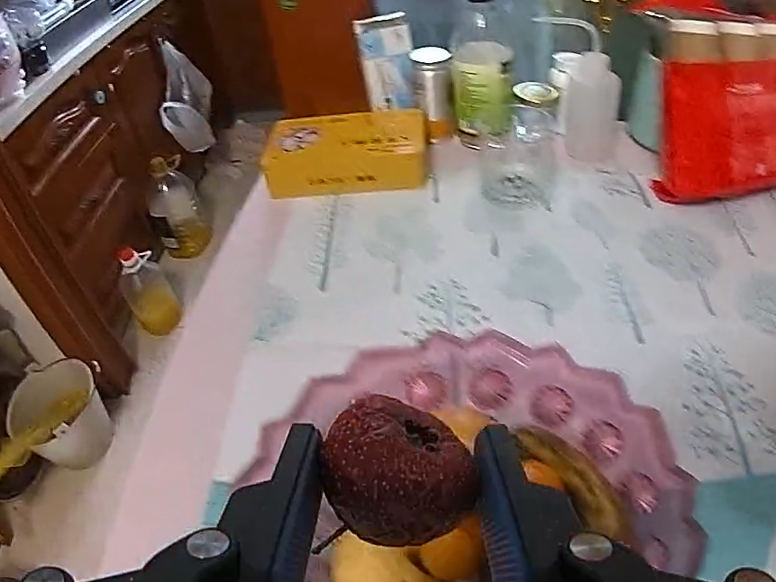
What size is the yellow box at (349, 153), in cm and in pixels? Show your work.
True size ≈ 18.2 cm
Edges: (262, 161), (426, 147)
Size in the image = √((426 - 262)² + (161 - 147)²) = 165 px
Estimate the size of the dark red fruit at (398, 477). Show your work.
True size ≈ 3.2 cm
Edges: (342, 411), (444, 532)
Size in the image = √((444 - 342)² + (532 - 411)²) = 158 px
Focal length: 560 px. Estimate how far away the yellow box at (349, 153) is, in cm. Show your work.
Distance from the camera = focal length · true size / size in the image = 560 · 18.2 / 165 = 61.8 cm
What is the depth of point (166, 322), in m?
1.472
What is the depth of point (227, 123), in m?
2.073
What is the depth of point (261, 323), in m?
0.489
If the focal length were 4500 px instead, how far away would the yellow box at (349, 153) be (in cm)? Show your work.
Distance from the camera = focal length · true size / size in the image = 4500 · 18.2 / 165 = 496.4 cm
